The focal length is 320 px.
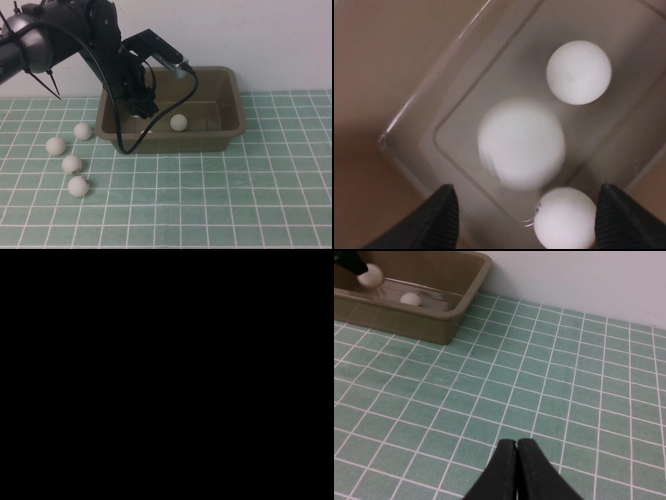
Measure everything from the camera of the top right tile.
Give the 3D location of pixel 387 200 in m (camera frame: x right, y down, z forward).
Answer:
(-0.076, 0.052, 0.221)

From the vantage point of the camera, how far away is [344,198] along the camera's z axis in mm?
200

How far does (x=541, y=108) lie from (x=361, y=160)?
0.14 m

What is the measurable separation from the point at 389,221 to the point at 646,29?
215 millimetres

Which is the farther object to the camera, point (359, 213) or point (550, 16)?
point (550, 16)

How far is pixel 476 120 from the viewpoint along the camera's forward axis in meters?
0.24

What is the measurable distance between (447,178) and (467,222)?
36mm

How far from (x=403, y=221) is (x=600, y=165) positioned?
158 mm

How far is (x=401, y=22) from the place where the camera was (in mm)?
214

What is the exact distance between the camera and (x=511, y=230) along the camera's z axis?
0.23 meters

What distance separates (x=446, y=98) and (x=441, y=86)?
11 mm

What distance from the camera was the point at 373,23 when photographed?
201mm

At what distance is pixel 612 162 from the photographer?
21.4 centimetres

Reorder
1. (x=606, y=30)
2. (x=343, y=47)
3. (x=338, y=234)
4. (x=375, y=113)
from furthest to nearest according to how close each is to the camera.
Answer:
(x=375, y=113) → (x=606, y=30) → (x=343, y=47) → (x=338, y=234)

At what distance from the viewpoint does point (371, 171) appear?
0.24 meters

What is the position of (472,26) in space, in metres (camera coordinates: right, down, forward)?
(-0.022, -0.077, 0.256)

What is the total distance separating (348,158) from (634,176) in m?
0.20

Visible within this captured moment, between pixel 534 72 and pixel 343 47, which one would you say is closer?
pixel 343 47

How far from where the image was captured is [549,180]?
22.4 cm

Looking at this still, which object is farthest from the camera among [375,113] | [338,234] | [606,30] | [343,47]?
[375,113]

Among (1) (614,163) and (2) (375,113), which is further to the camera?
(2) (375,113)

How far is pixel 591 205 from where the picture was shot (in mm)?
186

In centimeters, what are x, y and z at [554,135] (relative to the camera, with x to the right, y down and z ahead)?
(3.8, 0.8, 22.0)
